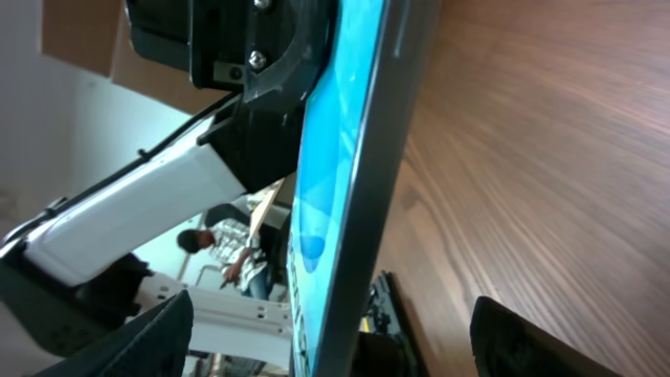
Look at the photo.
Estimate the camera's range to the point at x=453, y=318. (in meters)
approx. 0.428m
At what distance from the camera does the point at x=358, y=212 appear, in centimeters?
approx. 6.0cm
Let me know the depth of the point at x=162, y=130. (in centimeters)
approx. 249.0cm
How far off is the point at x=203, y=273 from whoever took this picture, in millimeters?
approx. 3056mm
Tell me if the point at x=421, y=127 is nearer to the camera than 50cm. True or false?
false
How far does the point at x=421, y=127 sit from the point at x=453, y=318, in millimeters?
approx. 359mm
